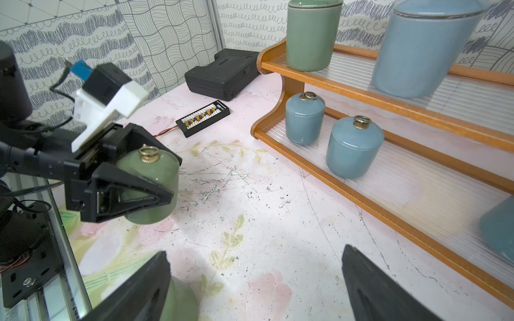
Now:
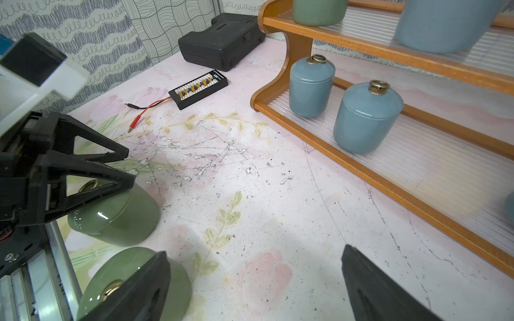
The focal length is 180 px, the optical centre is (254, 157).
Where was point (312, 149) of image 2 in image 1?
[308, 174]
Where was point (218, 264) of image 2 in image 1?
[223, 286]
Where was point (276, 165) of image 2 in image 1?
[275, 190]
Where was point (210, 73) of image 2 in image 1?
[213, 103]
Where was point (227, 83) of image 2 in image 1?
[229, 113]
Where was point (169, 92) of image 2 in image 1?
[176, 121]
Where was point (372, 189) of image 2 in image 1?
[362, 211]
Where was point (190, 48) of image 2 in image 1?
[195, 81]
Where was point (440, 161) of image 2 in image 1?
[423, 184]
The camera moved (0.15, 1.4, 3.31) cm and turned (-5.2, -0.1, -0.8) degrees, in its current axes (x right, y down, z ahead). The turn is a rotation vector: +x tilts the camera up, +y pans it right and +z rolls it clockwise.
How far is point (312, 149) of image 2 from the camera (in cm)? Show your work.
Same point in image 1: (308, 174)
Lens distortion: small
Without the rotation = (308, 174) rotated by (5.2, 0.1, 0.8) degrees = (308, 158)
Parallax in y = 158 − 149 = 9 px, too small to triangulate
Estimated depth ≈ 32.9 cm
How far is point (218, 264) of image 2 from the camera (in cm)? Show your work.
Same point in image 1: (223, 286)
Lens distortion: small, but non-square pixels can throw off triangulation
Estimated depth ≈ 23.6 cm
